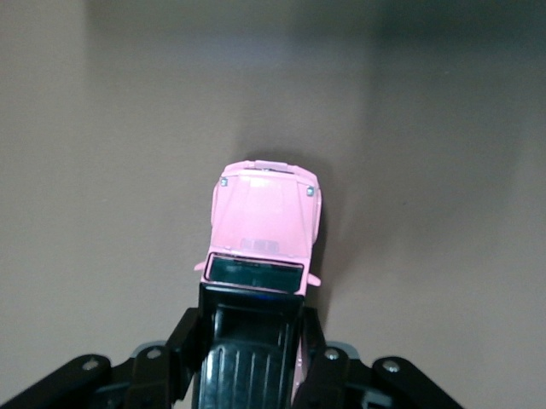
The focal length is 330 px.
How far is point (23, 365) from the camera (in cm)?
23.3
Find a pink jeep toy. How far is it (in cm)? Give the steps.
Position in the image: (266, 202)
Edge pixels: (256, 288), (271, 161)
Span in the image = √((271 - 256)² + (288 - 161)²) = 128 px
True span ≈ 6.0 cm
Depth = focal length × true span / span in the image = 330 × 6.0 / 128 = 15.5 cm
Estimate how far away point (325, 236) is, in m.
0.177
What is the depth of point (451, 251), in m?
0.166
